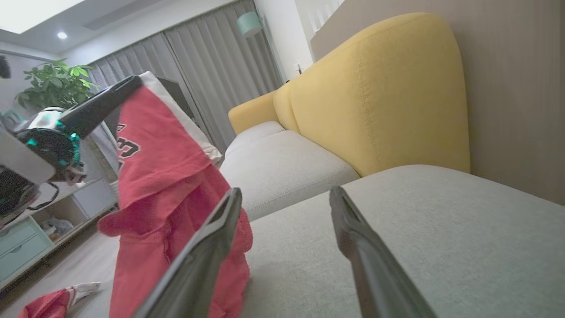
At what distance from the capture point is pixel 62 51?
9.281 ft

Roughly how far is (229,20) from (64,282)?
342.6 cm

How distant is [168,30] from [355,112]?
352.0 centimetres

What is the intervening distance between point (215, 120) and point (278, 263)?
11.208 feet

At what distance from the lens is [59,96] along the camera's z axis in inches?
96.66

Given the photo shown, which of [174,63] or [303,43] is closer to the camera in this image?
[303,43]

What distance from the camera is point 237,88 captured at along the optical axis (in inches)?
130.61

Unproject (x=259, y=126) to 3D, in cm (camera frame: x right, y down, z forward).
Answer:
(-26.0, -56.9, 245.4)

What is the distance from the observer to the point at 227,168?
3.484 ft

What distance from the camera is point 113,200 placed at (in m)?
2.56

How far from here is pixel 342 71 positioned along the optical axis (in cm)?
58.7

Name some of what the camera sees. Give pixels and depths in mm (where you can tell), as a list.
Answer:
- garment [163,168]
- yellow backrest [375,97]: 538 mm

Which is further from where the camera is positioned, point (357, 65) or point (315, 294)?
point (357, 65)

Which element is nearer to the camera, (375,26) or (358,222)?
(358,222)

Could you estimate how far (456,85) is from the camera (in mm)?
538

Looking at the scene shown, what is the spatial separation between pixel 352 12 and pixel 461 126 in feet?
2.45

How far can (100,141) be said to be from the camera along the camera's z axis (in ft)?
9.80

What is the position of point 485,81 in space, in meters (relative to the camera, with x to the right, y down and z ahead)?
(0.503, -0.237, 0.521)
